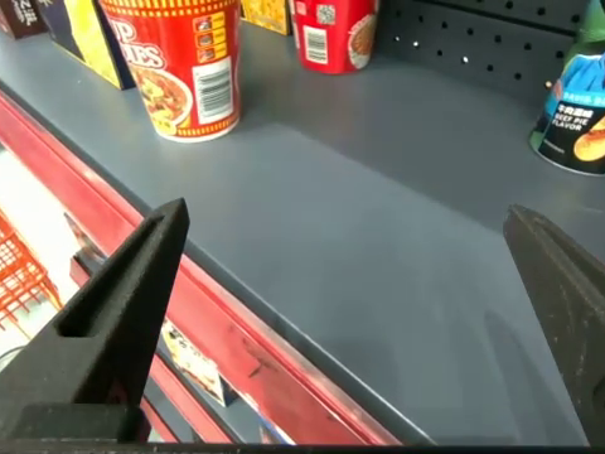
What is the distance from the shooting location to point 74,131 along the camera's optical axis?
0.324 metres

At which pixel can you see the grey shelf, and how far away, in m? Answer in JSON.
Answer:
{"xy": [396, 240], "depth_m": 0.244}

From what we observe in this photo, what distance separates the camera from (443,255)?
23.6 centimetres

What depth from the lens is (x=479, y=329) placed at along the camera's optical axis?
202 mm

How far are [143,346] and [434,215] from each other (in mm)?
206

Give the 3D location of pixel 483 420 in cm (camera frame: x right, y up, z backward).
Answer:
(7.7, -8.2, -17.2)

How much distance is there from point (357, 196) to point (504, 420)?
0.496ft

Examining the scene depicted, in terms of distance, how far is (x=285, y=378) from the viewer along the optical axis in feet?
0.625

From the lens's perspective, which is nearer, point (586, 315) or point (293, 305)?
point (586, 315)

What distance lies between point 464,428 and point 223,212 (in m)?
0.175

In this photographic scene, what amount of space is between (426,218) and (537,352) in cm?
9.7

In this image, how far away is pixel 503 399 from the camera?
0.178 metres

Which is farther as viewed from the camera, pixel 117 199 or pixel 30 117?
pixel 30 117

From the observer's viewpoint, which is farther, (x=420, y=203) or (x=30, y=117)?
(x=30, y=117)

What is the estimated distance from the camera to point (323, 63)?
1.283 ft

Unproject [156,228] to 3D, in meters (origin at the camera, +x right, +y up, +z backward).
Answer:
(-0.038, 0.000, -0.111)

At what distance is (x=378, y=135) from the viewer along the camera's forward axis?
12.60 inches

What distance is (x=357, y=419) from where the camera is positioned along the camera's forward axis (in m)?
0.171
